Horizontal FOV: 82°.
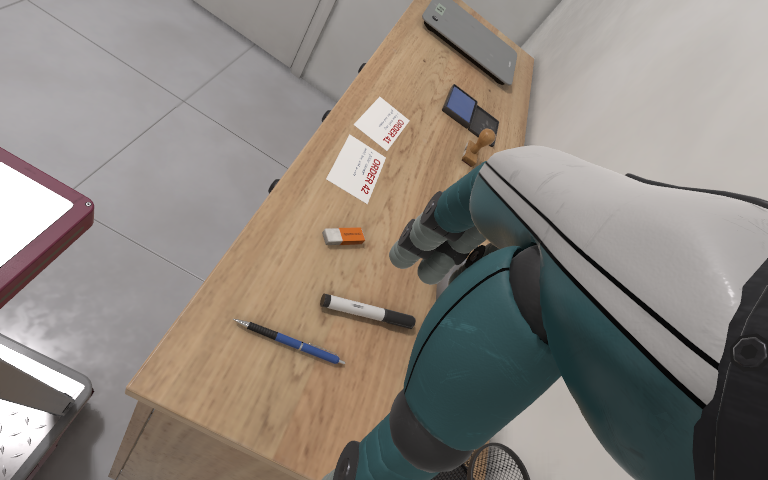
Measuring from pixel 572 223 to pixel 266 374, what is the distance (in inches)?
18.21

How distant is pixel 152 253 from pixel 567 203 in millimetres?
1416

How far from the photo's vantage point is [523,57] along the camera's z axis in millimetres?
1397

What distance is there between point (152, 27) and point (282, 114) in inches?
23.52

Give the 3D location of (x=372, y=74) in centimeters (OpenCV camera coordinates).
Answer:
(-2.4, -33.9, 90.4)

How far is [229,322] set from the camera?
494 mm

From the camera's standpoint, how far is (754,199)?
6.8cm

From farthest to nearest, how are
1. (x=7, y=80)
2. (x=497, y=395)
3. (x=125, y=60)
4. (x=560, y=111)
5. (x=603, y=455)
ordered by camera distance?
(x=125, y=60)
(x=7, y=80)
(x=560, y=111)
(x=603, y=455)
(x=497, y=395)

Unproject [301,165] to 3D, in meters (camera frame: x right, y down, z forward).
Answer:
(-0.126, -0.114, 0.673)

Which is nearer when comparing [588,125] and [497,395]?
[497,395]

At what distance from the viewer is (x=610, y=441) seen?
0.217 ft

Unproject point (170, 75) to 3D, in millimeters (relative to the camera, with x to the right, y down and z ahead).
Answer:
(-816, -629, 1687)

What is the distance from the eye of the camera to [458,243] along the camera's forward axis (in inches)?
8.03

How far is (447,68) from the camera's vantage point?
108.9 cm

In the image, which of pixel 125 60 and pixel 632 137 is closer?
pixel 632 137

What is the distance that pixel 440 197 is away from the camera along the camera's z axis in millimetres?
172

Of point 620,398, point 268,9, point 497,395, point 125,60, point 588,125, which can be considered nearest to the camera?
point 620,398

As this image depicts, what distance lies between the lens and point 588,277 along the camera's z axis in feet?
0.227

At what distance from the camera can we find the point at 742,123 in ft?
1.702

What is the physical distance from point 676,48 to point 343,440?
798 mm

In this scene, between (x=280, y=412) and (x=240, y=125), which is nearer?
(x=280, y=412)

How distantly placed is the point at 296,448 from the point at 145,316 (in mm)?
932

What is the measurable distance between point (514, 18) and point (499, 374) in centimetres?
184.1
